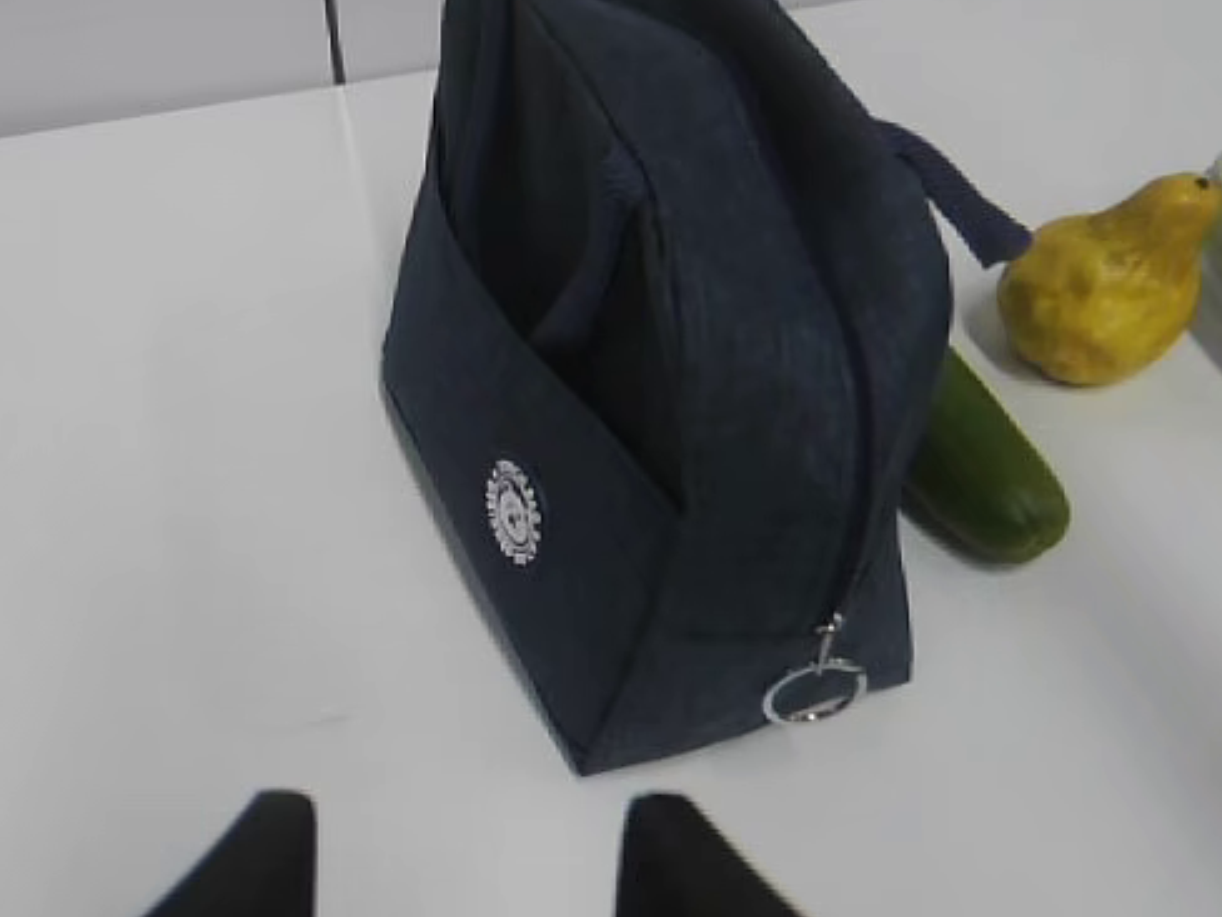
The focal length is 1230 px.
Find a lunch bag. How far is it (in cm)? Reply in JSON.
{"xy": [667, 341], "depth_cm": 29.1}
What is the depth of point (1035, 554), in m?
0.438
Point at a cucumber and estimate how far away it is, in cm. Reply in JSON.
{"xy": [982, 487], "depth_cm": 43.7}
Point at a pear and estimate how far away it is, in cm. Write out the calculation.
Location: (1100, 296)
Endpoints: (1094, 213), (1154, 359)
Apparent size = sqrt((1154 - 1094)^2 + (359 - 213)^2) = 158 px
Physical size ≈ 6.4 cm
Depth = focal length * physical size / apparent size = 1230 * 6.4 / 158 = 49.8 cm
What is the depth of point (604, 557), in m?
0.347
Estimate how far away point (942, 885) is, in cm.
38.6
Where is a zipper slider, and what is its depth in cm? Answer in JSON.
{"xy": [822, 687], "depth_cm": 37.5}
